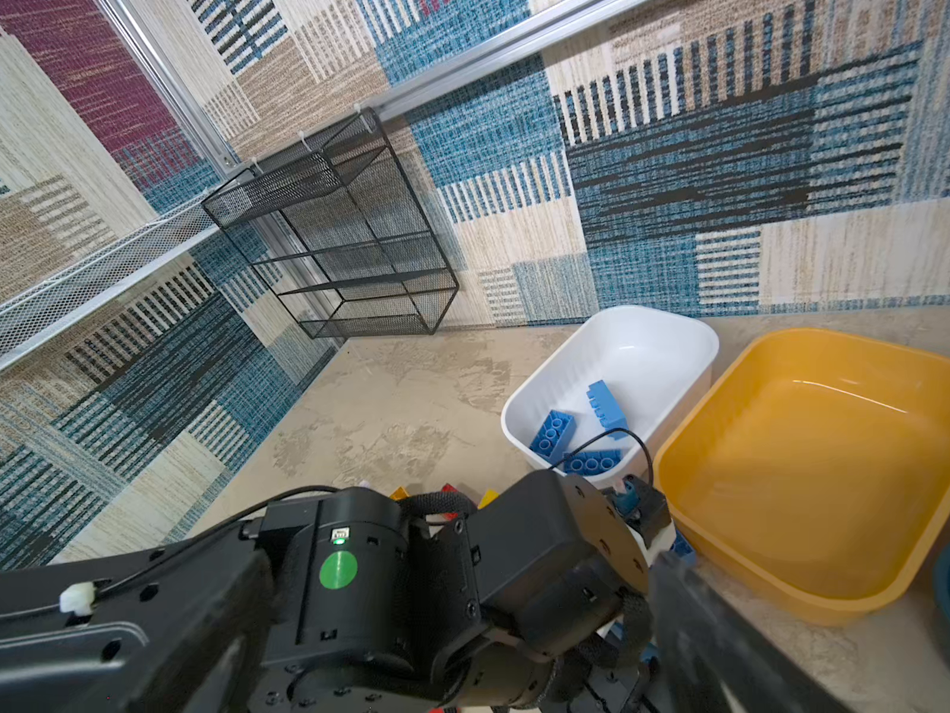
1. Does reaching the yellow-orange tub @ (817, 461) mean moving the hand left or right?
right
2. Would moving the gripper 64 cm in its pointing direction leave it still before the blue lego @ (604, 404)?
nope
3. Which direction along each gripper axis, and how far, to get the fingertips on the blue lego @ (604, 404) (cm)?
17.4 to the right / 17.8 down / 33.3 forward
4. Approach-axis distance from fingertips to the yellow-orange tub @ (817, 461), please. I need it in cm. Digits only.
22.2
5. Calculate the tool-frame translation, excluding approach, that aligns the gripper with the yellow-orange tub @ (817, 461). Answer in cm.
33.3 to the right / 16.3 down
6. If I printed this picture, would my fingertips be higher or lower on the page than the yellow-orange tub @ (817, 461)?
lower
